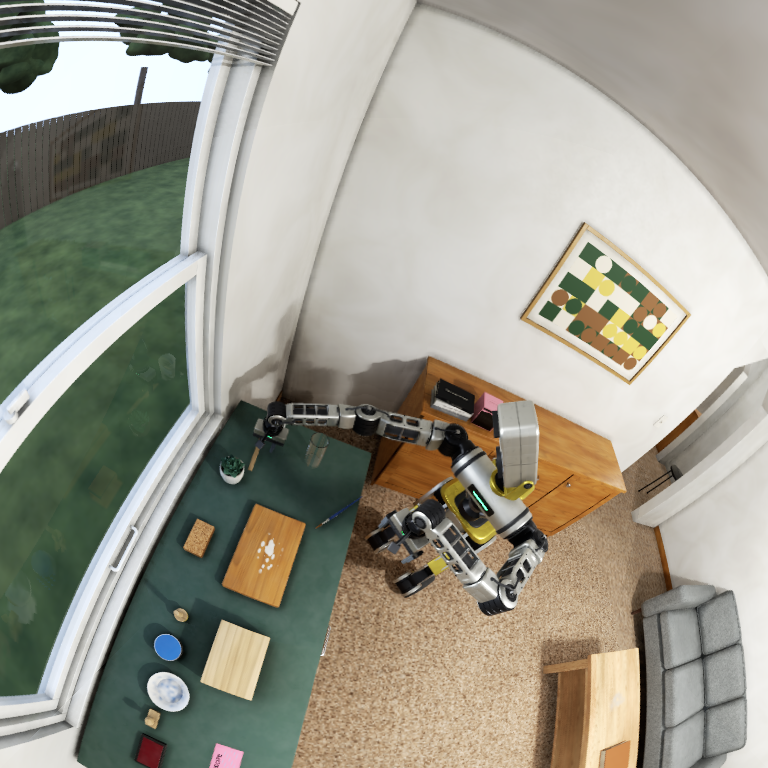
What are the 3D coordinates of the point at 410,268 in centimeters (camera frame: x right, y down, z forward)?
(12.9, -56.0, 157.8)

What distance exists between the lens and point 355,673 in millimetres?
1260

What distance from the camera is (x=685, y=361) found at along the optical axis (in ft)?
5.04

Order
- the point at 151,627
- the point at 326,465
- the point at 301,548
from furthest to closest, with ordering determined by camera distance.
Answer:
the point at 326,465
the point at 301,548
the point at 151,627

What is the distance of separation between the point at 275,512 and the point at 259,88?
1.15m

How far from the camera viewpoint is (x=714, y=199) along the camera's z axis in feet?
3.03

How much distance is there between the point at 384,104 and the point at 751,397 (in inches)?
211.39

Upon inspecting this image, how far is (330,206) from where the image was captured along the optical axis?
1415 mm

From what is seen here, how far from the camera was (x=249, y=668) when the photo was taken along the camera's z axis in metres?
0.61

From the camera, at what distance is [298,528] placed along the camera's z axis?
1002 mm

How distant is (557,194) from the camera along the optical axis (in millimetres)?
1197

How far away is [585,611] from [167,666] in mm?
2697

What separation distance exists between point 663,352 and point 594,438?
0.76 metres

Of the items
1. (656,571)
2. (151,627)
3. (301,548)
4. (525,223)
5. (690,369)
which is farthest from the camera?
(656,571)

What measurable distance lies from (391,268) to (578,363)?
3.876ft

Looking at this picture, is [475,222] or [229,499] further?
[475,222]

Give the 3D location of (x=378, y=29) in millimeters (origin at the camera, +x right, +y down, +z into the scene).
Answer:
(-18, -1160, 672)

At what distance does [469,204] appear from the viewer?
1.32m

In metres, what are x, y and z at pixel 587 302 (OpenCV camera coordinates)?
(1.040, -0.416, 1.484)

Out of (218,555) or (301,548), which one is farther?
(301,548)

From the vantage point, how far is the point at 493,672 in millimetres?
1423

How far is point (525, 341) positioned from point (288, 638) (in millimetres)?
1714

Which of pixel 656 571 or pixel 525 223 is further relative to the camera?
pixel 656 571
